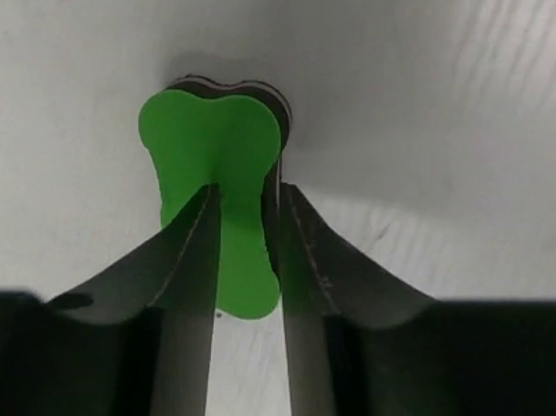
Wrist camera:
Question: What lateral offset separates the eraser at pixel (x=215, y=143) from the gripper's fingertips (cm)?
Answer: left by 0.9 centimetres

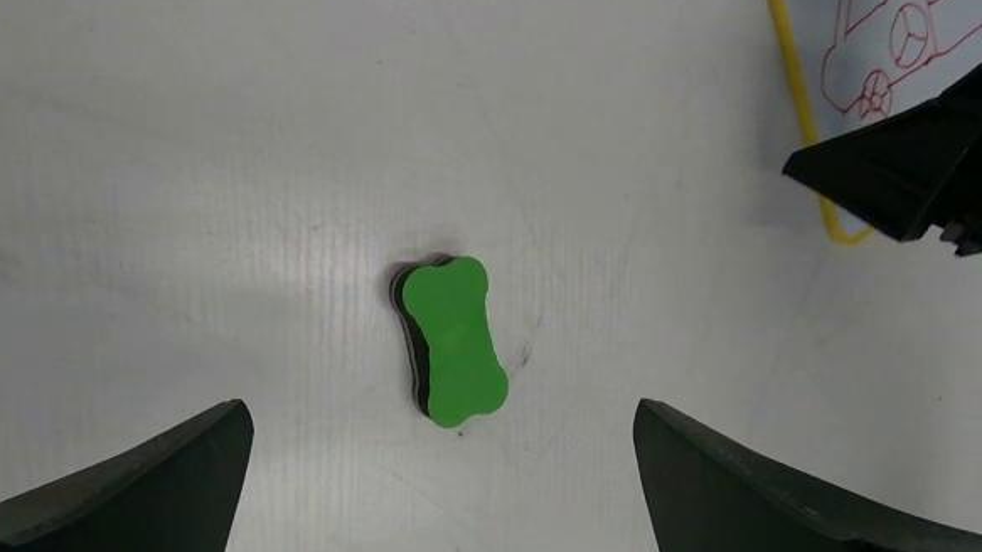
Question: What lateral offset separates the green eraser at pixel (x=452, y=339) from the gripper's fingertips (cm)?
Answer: right by 0.3 centimetres

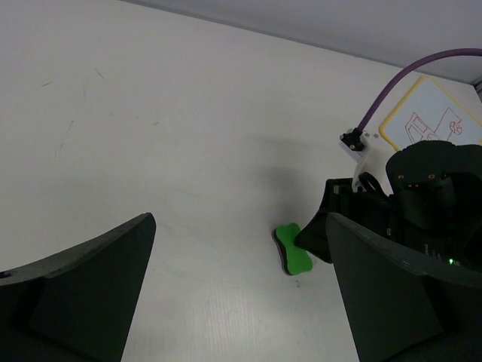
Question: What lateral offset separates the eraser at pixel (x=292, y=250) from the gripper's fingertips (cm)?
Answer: right by 7.1 centimetres

